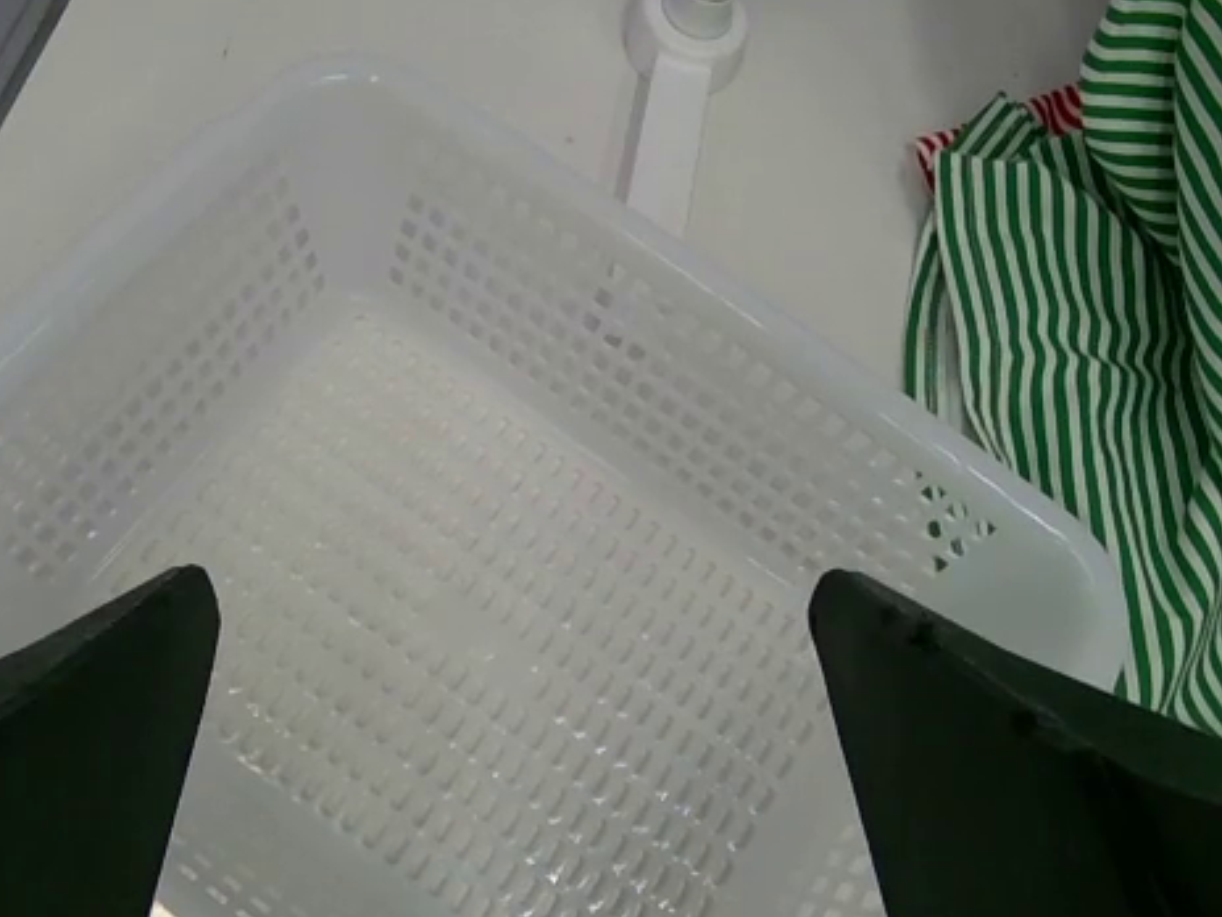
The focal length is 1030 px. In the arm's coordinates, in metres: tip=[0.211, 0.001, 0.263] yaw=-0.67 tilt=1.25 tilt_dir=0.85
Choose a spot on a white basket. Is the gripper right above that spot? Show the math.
White basket: at (512, 486)
Spot straight below the gripper: (430, 773)
Offset right in the picture ≈ 0.028 m
Offset up in the picture ≈ 0.116 m
Picture right, in the arm's axes = (cos(yaw), sin(yaw)) = (cos(-0.67), sin(-0.67)) = (0.784, -0.621)
Picture up, in the arm's axes = (-sin(yaw), cos(yaw)) = (0.621, 0.784)
Move = offset right · picture right + offset up · picture up = 0.028 · (0.784, -0.621) + 0.116 · (0.621, 0.784) = (0.094, 0.074) m
Goal = tip + move = (0.211, 0.001) + (0.094, 0.074) = (0.305, 0.075) m
Distance to move = √(0.094² + 0.074²) = 0.120 m
Lined up (within 0.02 m)? 0.120 ≥ 0.02, so no
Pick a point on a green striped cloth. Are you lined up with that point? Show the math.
Green striped cloth: at (1144, 314)
Spot straight below the gripper: (430, 773)
Offset right in the picture ≈ 0.320 m
Offset up in the picture ≈ 0.209 m
Picture right, in the arm's axes = (cos(yaw), sin(yaw)) = (cos(-0.67), sin(-0.67)) = (0.784, -0.621)
Picture up, in the arm's axes = (-sin(yaw), cos(yaw)) = (0.621, 0.784)
Move = offset right · picture right + offset up · picture up = 0.320 · (0.784, -0.621) + 0.209 · (0.621, 0.784) = (0.381, -0.035) m
Goal = tip + move = (0.211, 0.001) + (0.381, -0.035) = (0.592, -0.034) m
Distance to move = √(0.381² + (-0.035)²) = 0.383 m
Lined up (within 0.02 m)? 0.383 ≥ 0.02, so no
